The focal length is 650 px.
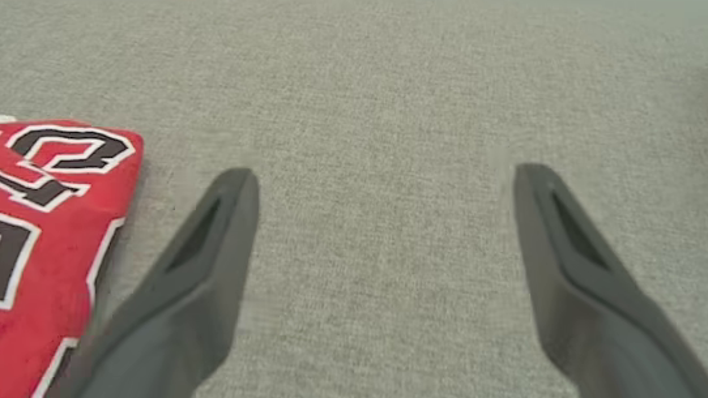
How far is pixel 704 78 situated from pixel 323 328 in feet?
0.81

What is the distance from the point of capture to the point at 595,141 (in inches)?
10.90

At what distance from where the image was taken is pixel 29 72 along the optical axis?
302 millimetres

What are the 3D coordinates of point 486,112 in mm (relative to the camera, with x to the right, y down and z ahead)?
(60, -39, 289)

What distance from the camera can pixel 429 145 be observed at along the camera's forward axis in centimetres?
27.0

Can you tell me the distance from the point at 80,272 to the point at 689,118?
0.27 m

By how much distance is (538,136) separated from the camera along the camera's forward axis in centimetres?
27.7

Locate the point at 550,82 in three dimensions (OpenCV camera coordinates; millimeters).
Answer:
(96, -57, 310)

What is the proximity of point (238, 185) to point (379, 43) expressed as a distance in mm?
240

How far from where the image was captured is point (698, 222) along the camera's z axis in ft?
0.81

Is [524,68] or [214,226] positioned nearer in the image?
[214,226]

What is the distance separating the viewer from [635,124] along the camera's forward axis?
289 millimetres

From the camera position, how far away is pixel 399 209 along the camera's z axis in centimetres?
24.3

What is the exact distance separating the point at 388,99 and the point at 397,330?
122 millimetres

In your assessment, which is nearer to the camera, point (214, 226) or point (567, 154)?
point (214, 226)

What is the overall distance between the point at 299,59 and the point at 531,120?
0.378 ft

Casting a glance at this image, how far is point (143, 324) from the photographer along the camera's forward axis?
7.9 centimetres

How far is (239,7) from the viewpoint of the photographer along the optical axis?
357 mm

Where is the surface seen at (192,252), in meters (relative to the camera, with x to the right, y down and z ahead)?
(-0.023, 0.007, 0.092)

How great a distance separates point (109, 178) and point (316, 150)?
0.08m
